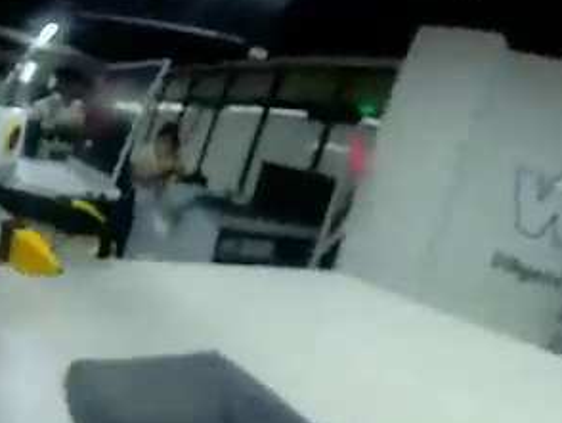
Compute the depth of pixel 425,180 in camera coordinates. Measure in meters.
2.730 m, roughly.
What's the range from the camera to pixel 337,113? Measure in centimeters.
Roughly 415.5 cm from the viewpoint.
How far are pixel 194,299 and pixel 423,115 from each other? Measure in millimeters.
Just about 2592 mm.
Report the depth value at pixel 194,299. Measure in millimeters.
Around 676 mm.
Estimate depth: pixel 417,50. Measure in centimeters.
Roughly 296.4 cm.
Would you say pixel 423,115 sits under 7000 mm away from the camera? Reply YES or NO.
YES
